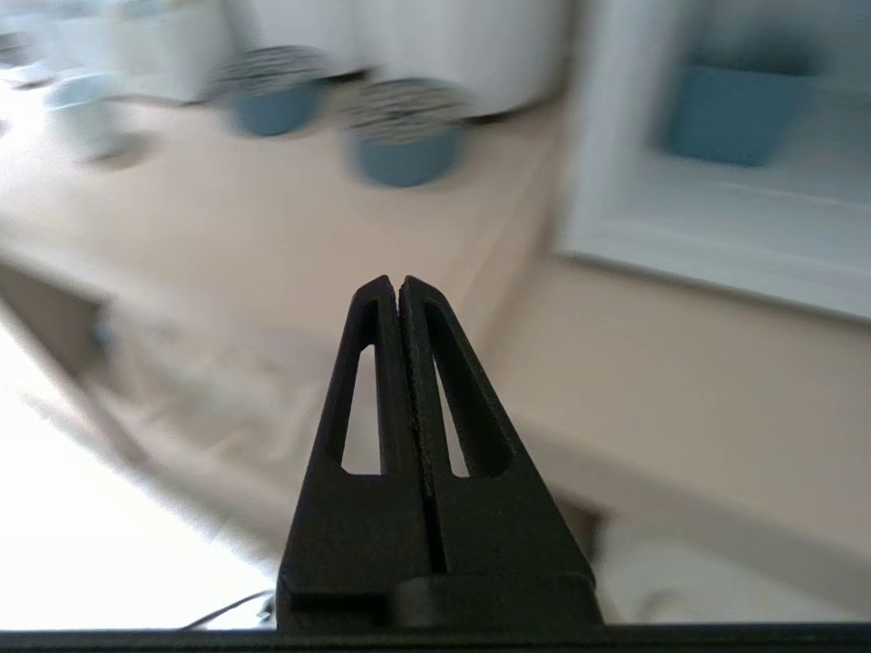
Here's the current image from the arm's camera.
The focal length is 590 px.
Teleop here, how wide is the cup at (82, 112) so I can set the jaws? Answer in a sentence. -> Side to side, the width of the cup at (82, 112) is about 0.070 m.
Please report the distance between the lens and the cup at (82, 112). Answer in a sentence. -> The cup at (82, 112) lies at roughly 0.666 m from the camera.
